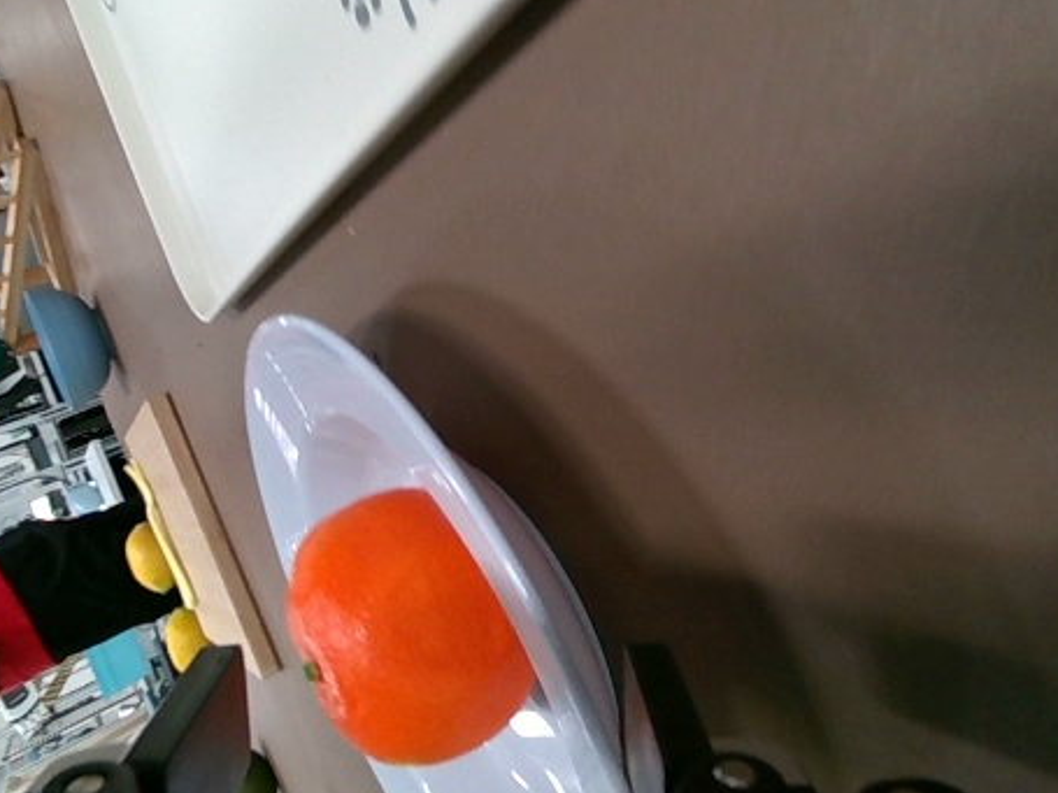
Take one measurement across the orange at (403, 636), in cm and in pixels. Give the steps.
Real span ≈ 7.2 cm
Opposite edges: (332, 514), (469, 749)
Apparent span = √((469 − 332)² + (749 − 514)²) = 272 px
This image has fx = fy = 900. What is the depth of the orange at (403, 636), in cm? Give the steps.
Depth = focal length × real span ÷ apparent span = 900 × 7.2 ÷ 272 = 23.8 cm
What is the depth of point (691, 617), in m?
0.191
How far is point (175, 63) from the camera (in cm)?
36.5
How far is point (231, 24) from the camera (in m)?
0.295
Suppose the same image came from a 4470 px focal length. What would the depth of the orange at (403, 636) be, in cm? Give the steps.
Depth = focal length × real span ÷ apparent span = 4470 × 7.2 ÷ 272 = 118.3 cm
